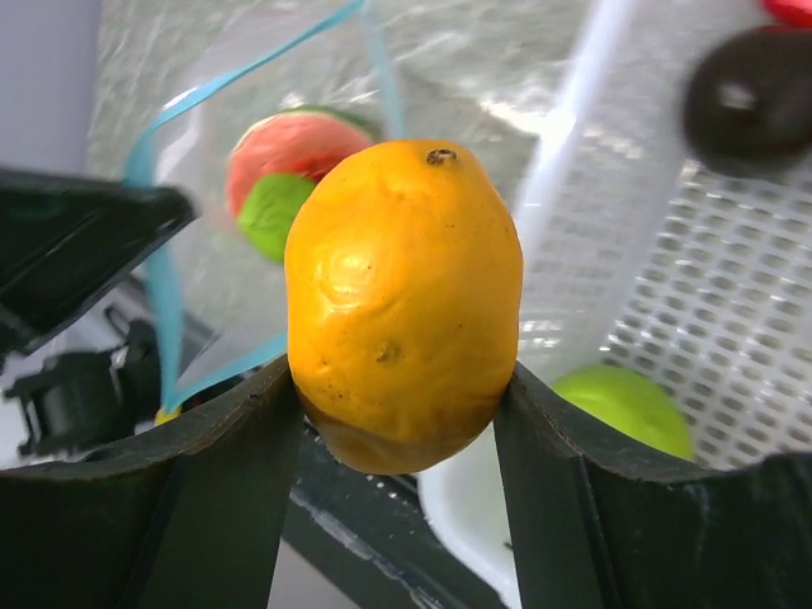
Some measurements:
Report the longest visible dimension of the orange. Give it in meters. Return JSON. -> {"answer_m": 0.08}
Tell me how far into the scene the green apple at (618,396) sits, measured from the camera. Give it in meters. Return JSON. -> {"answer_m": 0.24}
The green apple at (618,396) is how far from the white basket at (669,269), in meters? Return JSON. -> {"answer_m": 0.08}
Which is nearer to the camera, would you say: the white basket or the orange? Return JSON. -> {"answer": "orange"}
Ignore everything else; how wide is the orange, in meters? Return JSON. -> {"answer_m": 0.05}
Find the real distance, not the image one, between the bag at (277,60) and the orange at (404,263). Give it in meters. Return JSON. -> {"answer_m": 0.39}
